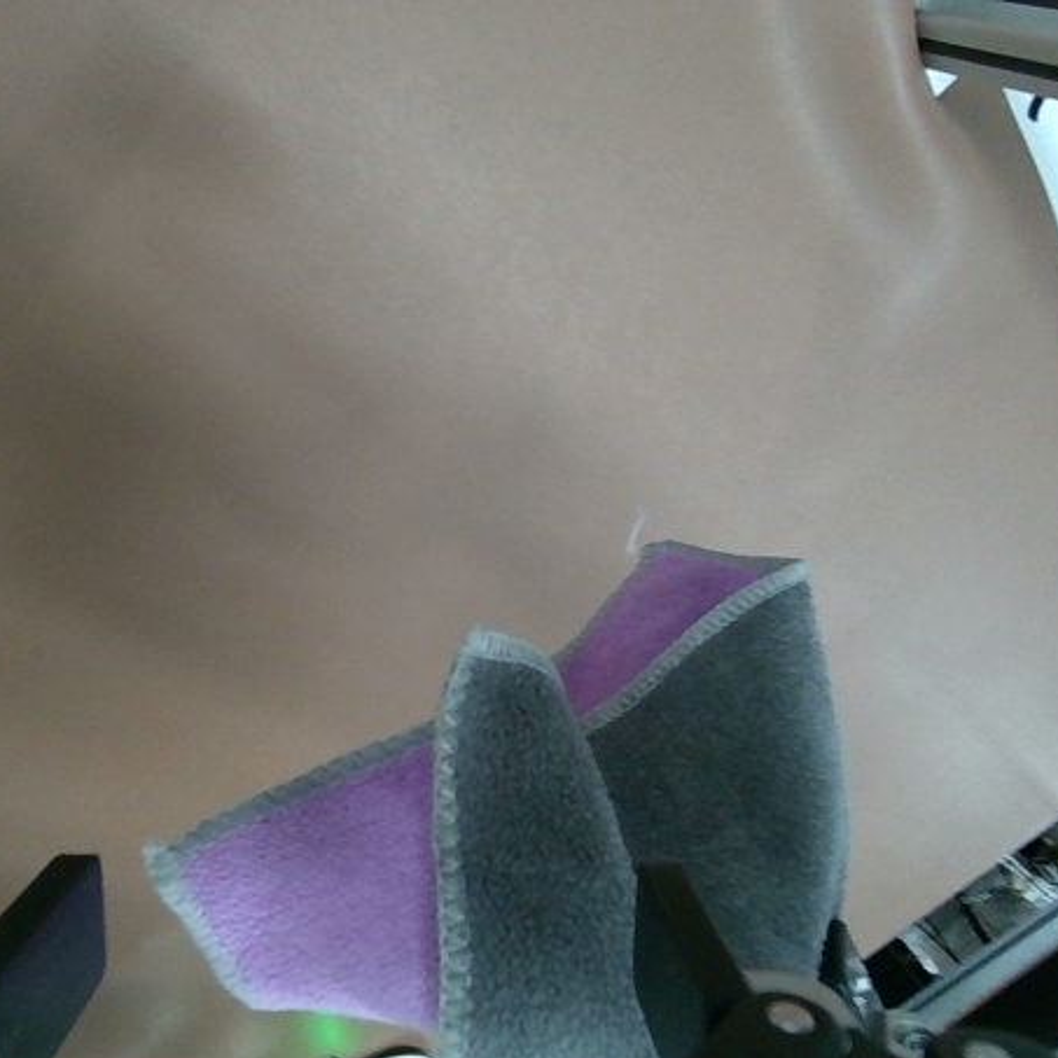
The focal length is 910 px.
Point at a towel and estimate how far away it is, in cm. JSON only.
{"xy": [323, 898], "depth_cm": 18.5}
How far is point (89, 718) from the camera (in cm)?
58.6
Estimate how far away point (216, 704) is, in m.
0.618
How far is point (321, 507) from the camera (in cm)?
55.2
